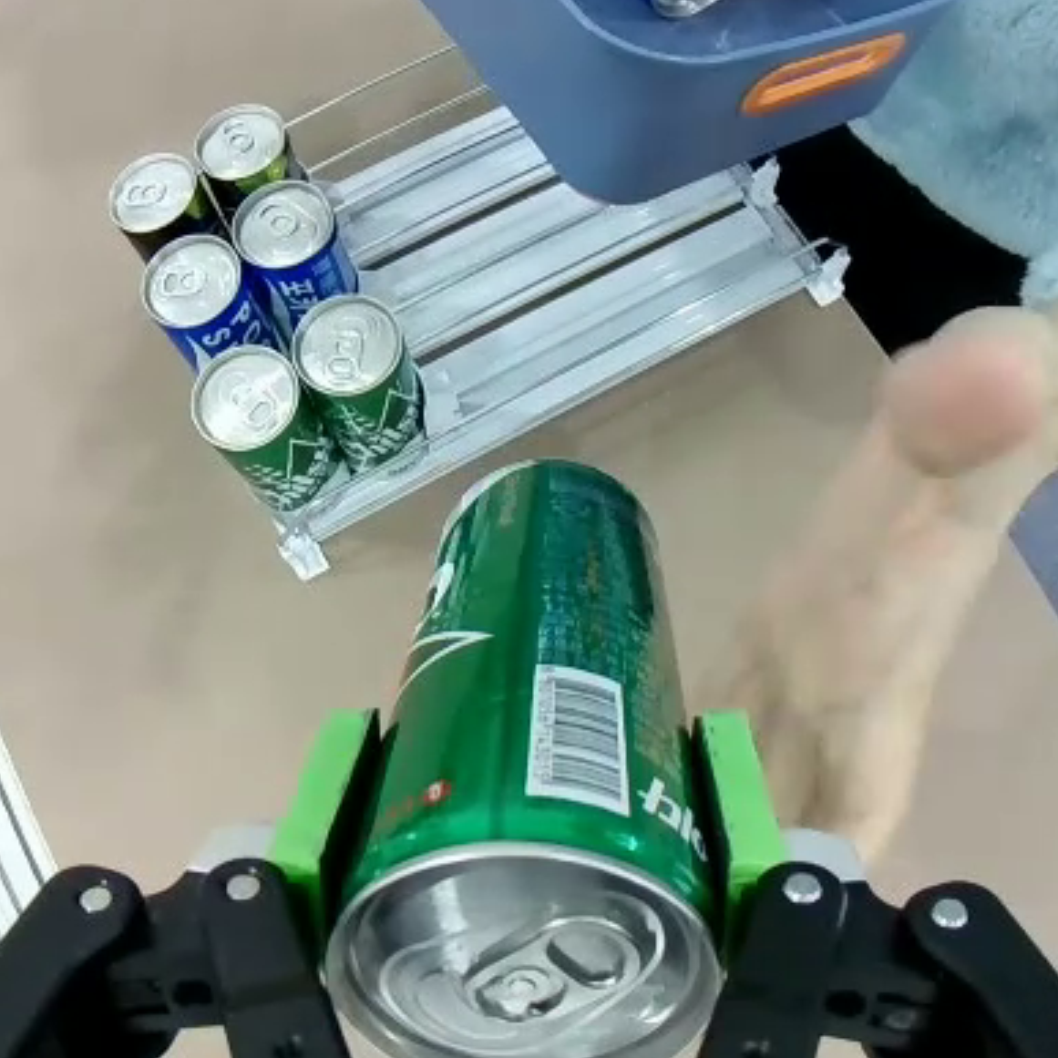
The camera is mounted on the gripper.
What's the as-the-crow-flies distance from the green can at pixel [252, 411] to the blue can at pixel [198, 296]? The blue can at pixel [198, 296] lies at a distance from the green can at pixel [252, 411] of about 0.070m.
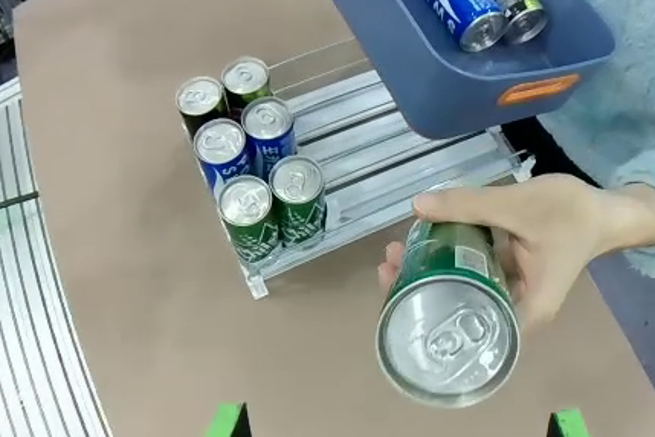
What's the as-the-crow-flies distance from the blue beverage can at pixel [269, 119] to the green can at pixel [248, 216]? The green can at pixel [248, 216] lies at a distance from the blue beverage can at pixel [269, 119] of about 0.107m.
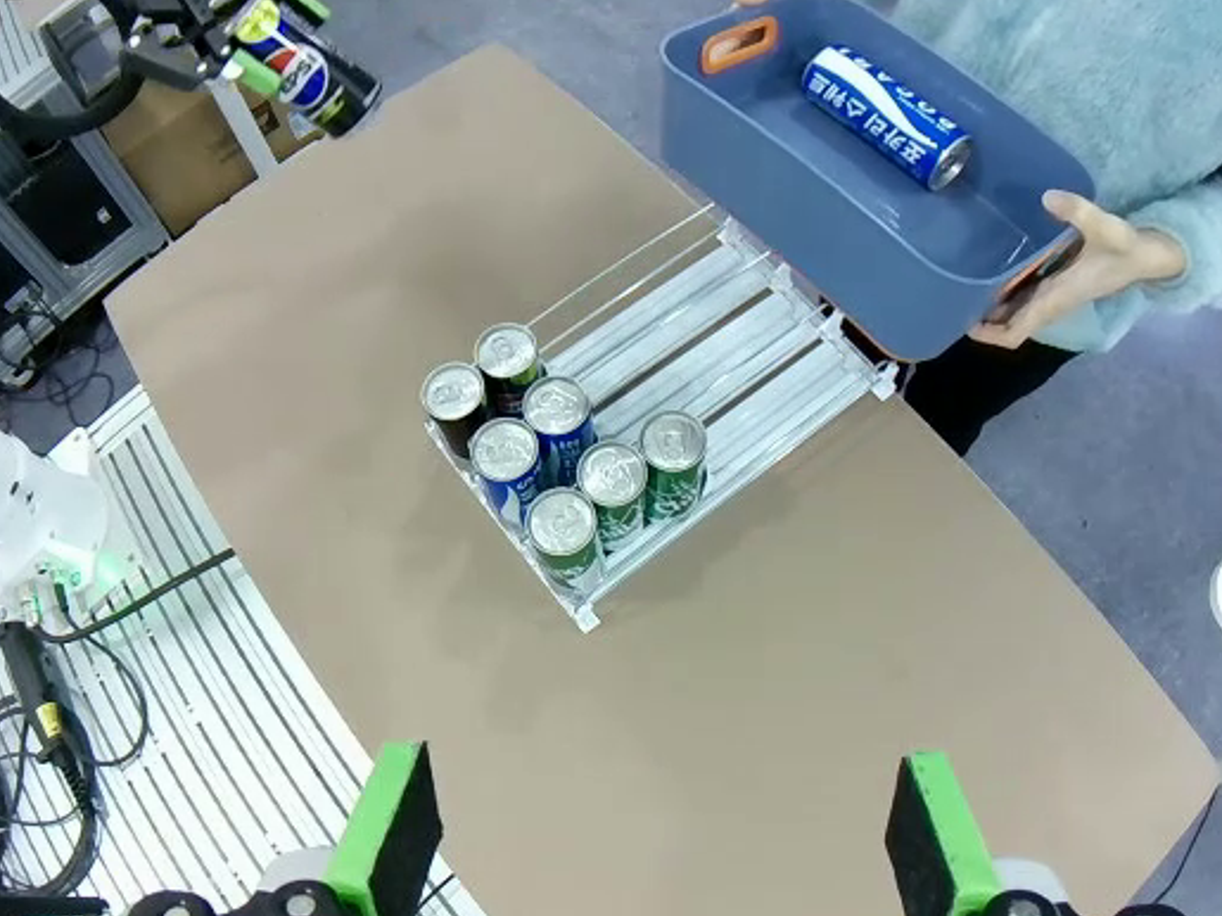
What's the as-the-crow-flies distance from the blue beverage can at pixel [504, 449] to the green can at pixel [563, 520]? The green can at pixel [563, 520] lies at a distance from the blue beverage can at pixel [504, 449] of about 0.073m.
